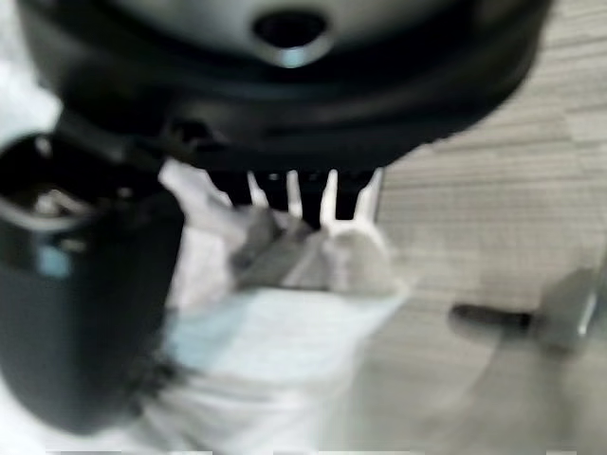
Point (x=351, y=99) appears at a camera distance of 2.0 inches.
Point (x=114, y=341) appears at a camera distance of 2.8 inches.
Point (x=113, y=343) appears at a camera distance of 2.8 inches.
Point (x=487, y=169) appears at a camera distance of 26.6 inches.
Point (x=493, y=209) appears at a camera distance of 24.5 inches.
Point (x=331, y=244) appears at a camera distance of 5.1 inches.
